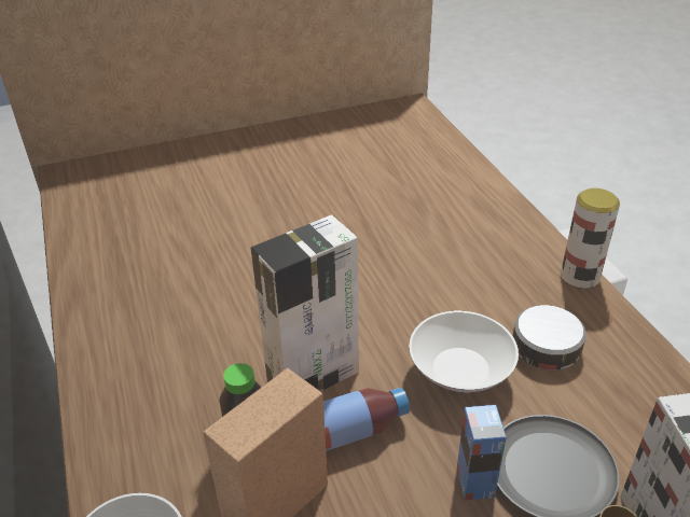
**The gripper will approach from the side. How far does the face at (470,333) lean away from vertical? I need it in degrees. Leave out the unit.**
42

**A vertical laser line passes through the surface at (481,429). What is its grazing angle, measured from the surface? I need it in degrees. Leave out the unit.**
90

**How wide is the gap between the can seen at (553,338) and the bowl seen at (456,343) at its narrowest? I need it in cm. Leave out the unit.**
1.7

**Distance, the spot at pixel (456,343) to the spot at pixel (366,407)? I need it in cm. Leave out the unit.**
17.6

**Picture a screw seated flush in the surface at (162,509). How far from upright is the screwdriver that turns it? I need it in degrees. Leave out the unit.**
90

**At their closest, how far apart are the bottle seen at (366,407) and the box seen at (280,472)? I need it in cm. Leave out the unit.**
0.5

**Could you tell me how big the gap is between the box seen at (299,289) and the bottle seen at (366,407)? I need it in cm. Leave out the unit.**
3.3

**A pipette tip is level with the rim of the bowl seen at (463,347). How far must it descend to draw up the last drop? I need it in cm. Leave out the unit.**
3.4

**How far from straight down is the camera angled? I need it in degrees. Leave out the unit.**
51

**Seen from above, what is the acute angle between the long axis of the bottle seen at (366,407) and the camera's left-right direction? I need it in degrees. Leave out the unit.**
21

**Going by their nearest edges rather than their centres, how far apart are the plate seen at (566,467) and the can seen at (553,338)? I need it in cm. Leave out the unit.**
7.5

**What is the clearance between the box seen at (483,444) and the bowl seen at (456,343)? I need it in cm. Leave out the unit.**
6.9

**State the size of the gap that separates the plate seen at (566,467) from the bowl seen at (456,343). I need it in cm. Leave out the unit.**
4.3

